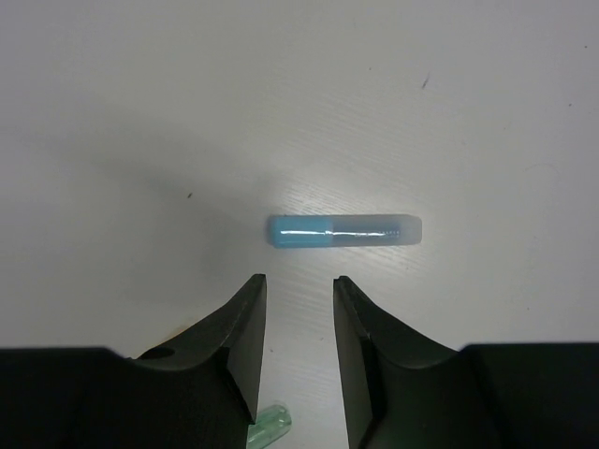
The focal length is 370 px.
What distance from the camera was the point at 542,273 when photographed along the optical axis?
12.30 inches

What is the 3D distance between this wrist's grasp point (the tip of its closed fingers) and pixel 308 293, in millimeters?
144

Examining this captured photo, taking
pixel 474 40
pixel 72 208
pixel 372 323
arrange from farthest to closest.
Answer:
pixel 474 40, pixel 72 208, pixel 372 323

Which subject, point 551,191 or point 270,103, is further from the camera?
point 551,191

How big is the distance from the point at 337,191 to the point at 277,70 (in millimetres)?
102

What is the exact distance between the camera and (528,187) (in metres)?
0.305

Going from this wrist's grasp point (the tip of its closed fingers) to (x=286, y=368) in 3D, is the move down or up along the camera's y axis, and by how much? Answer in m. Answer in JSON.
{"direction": "down", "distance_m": 0.089}

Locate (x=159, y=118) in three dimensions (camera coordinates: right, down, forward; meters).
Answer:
(-0.108, -0.082, 0.270)

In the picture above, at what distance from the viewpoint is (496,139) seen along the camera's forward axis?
30.0 cm

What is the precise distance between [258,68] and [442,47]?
0.480 ft

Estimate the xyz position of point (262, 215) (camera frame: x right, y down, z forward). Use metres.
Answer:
(-0.033, -0.010, 0.282)

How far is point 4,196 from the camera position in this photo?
26.2 centimetres

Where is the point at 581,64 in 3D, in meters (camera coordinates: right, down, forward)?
(0.230, -0.138, 0.304)

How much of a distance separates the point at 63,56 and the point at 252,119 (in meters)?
0.140

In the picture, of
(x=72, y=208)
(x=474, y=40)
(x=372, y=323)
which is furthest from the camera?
(x=474, y=40)

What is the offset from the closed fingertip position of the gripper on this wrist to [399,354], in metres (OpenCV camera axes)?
(0.021, 0.002, -0.079)

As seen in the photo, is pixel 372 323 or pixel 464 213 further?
pixel 464 213

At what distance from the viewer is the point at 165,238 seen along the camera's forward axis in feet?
0.905

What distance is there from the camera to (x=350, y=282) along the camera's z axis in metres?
0.131

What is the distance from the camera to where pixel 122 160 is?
0.882 ft

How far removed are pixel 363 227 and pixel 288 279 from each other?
0.231 feet

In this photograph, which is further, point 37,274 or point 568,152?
point 568,152

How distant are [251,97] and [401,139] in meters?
0.120

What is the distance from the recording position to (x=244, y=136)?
0.277 metres

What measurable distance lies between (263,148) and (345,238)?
93 mm

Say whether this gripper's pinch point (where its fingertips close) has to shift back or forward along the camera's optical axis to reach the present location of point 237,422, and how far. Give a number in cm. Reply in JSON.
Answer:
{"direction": "back", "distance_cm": 6.3}

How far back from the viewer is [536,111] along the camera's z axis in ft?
0.991
